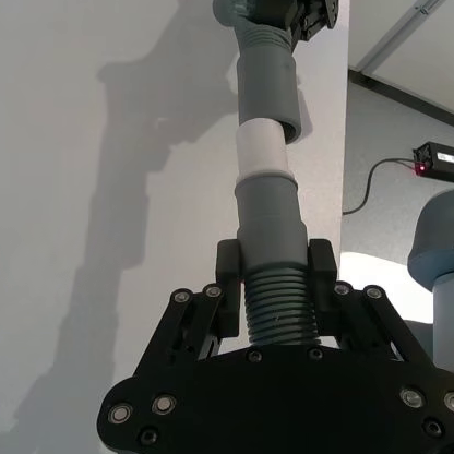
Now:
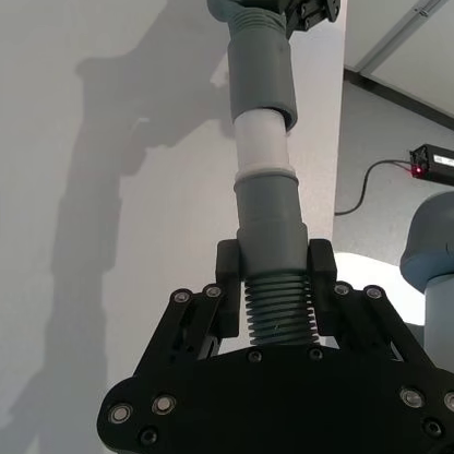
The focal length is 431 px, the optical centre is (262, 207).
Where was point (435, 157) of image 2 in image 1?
[439, 155]
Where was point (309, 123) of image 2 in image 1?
[315, 126]
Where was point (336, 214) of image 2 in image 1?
[343, 214]
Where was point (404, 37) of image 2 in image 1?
[404, 36]
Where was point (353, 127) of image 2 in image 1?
[355, 126]
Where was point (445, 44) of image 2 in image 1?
[446, 41]
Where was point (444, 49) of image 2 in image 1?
[445, 47]
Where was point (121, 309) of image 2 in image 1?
[136, 314]
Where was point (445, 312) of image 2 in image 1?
out of view
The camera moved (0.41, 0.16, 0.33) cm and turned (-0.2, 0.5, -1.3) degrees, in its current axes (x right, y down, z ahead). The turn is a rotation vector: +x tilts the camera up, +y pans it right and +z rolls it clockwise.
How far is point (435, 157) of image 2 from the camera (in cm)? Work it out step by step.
In image 1: (439, 155)
Lens distortion: small
Without the rotation = (439, 155) rotated by (0.2, -0.5, 1.3) degrees = (436, 158)
Disparity in x = 436 − 435 = 1 px, too small to triangulate
Depth by eye ≈ 180.2 cm
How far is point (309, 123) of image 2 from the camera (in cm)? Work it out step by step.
In image 1: (315, 126)
Lens distortion: small
Without the rotation = (315, 126) rotated by (0.2, -0.5, 1.3) degrees = (313, 126)
Disparity in x = 313 − 309 = 4 px, too small to triangulate
Depth by eye ≈ 36.2 cm
